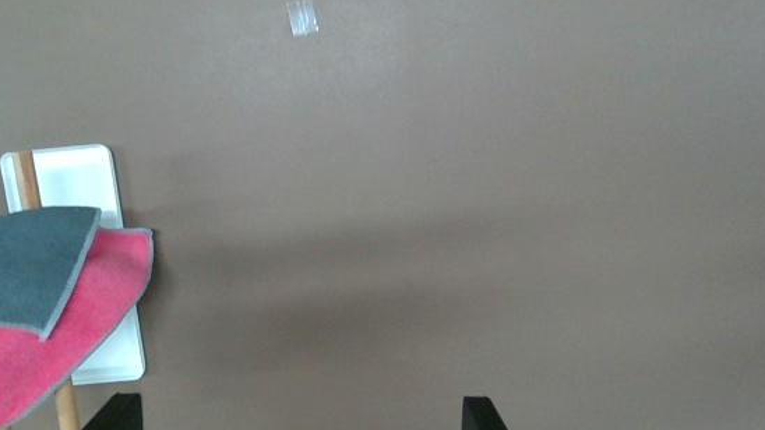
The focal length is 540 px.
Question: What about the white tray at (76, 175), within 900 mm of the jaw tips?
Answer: yes

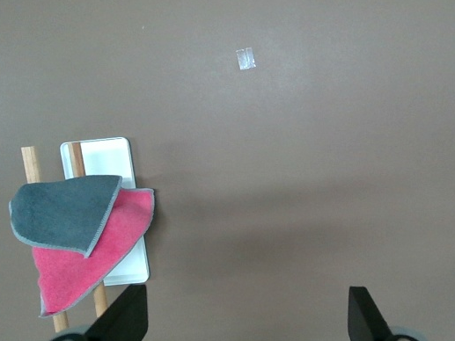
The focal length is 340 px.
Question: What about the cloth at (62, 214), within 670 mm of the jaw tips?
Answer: yes

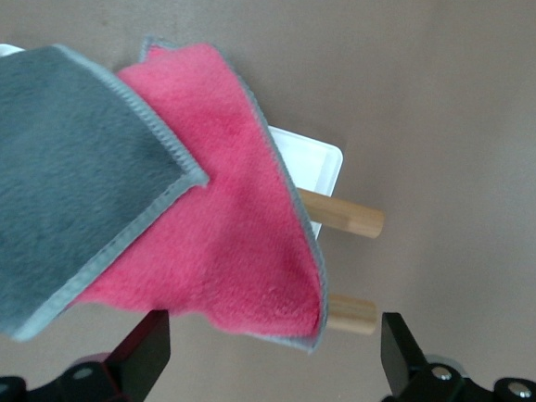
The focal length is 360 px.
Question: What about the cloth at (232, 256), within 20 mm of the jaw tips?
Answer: no

